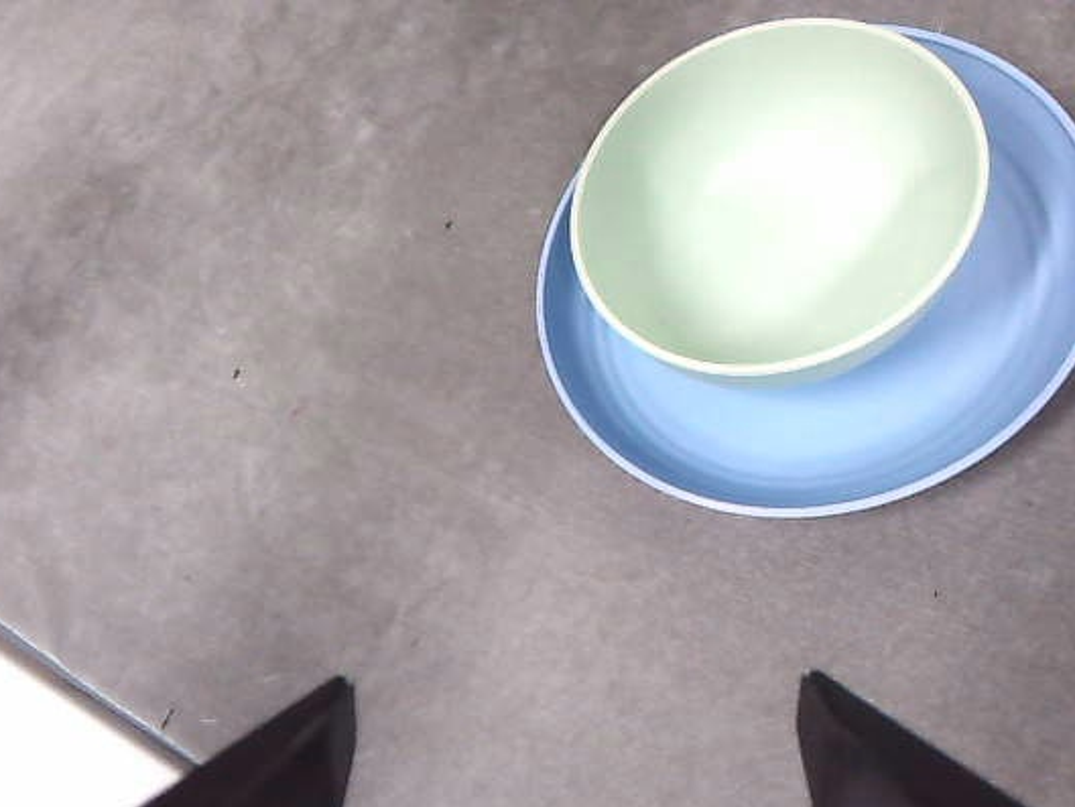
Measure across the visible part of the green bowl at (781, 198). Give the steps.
Actual size ≈ 13.9 cm
Edges: (577, 186), (983, 208)
Apparent size = √((983 − 577)² + (208 − 186)²) = 407 px
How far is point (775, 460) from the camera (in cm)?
33.2
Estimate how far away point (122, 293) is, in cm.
47.7
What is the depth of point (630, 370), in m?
0.364
